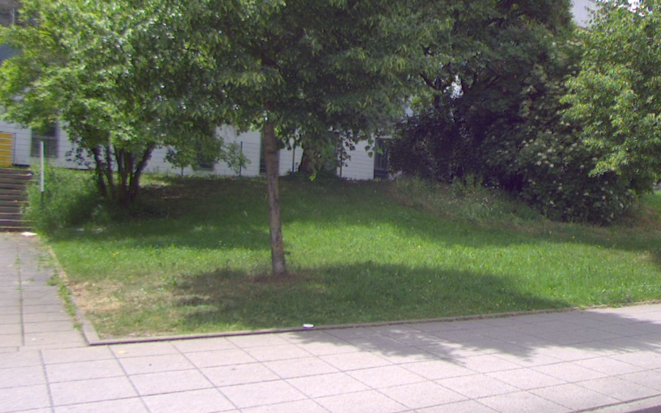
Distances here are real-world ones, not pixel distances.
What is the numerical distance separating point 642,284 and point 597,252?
10.8ft

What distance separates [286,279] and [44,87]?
23.5 feet

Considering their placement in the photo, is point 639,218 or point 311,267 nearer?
point 311,267

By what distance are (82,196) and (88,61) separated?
10405 millimetres

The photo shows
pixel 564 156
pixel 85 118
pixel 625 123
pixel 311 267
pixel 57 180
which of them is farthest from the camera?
pixel 57 180

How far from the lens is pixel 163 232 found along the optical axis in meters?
13.9

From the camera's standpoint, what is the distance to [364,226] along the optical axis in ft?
48.4

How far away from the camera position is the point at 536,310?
7904 millimetres

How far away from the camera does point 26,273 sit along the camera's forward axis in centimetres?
979

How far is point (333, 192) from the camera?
62.8 feet

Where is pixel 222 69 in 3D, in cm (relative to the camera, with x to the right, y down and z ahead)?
(-120, -148, 731)

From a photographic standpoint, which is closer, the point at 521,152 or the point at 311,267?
the point at 311,267

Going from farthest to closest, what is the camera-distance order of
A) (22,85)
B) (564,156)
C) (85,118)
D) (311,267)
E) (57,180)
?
1. (57,180)
2. (564,156)
3. (22,85)
4. (85,118)
5. (311,267)

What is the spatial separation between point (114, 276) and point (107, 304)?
1.94 meters

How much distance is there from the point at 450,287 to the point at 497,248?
366 centimetres

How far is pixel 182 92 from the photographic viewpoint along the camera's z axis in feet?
26.4

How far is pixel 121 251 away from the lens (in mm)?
11276

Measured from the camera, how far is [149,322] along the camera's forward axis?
6507 millimetres

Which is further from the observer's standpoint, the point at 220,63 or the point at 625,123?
the point at 625,123

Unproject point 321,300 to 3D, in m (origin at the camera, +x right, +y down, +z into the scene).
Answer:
(-0.10, 1.09, 7.62)

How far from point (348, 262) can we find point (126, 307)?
13.2ft

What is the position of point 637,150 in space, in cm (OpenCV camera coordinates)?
(604, -108, 1183)

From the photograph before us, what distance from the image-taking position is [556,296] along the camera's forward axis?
8.57 metres
